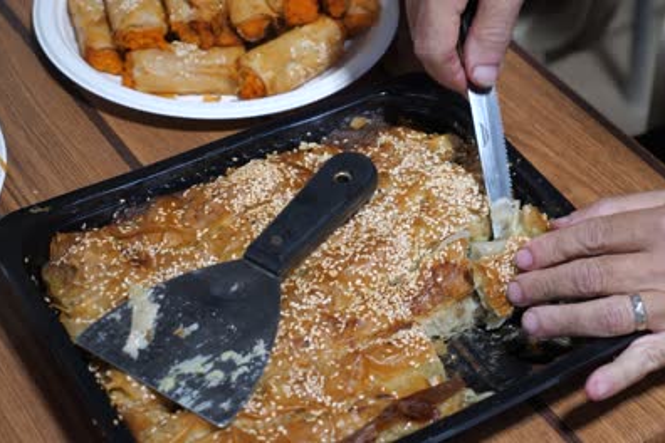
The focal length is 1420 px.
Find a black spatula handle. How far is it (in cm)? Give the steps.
Pixel: (314, 212)
Opposite edges: (259, 265), (370, 160)
Size in pixels = √((370 − 259)² + (265 − 160)²) = 153 px
True size ≈ 9.9 cm
Distance from the camera = focal length × true size ÷ size in pixels = 1420 × 9.9 ÷ 153 = 91.9 cm
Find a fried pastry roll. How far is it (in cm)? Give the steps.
Pixel: (183, 69)
Opposite edges: (125, 71), (235, 69)
Size in pixels = √((235 − 125)² + (71 − 69)²) = 110 px
True size ≈ 8.4 cm
Distance from the camera = focal length × true size ÷ size in pixels = 1420 × 8.4 ÷ 110 = 108.4 cm
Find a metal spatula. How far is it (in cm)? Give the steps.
Pixel: (225, 304)
Opposite edges: (141, 381), (373, 166)
Size in pixels = √((373 − 141)² + (381 − 166)²) = 316 px
True size ≈ 19.2 cm
Distance from the camera = focal length × true size ÷ size in pixels = 1420 × 19.2 ÷ 316 = 86.3 cm
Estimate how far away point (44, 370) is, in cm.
91.2
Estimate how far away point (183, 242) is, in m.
0.926
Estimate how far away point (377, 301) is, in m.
0.903
